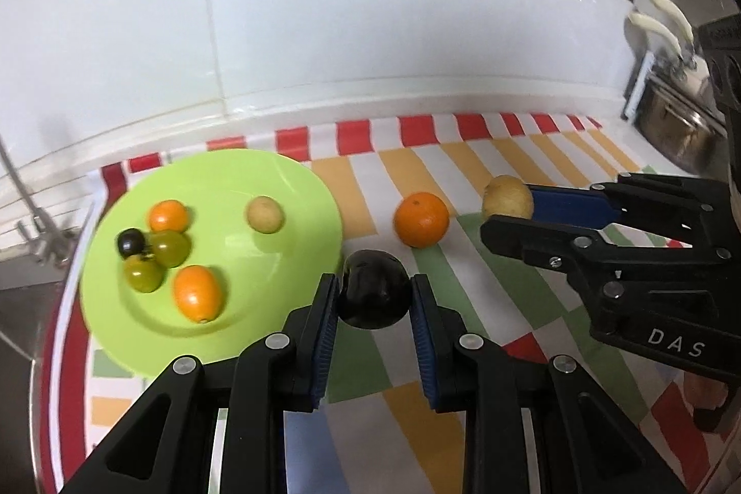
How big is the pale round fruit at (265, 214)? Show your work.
Physical span ≈ 2.6 cm
Endpoints: (257, 231), (273, 199)
Span in the image = √((273 - 257)² + (231 - 199)²) = 36 px
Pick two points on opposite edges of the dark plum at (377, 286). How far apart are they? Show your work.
Physical span ≈ 3.1 cm
Endpoints: (370, 329), (383, 251)
Span in the image = √((383 - 370)² + (329 - 251)²) = 79 px
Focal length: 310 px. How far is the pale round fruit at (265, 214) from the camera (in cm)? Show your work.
Depth = focal length × physical span / span in the image = 310 × 2.6 / 36 = 22.4 cm
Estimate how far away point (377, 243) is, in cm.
23.3
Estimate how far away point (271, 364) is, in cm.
6.9
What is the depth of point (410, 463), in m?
0.121
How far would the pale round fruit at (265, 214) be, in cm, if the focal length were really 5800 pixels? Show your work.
Depth = focal length × physical span / span in the image = 5800 × 2.6 / 36 = 418.9 cm
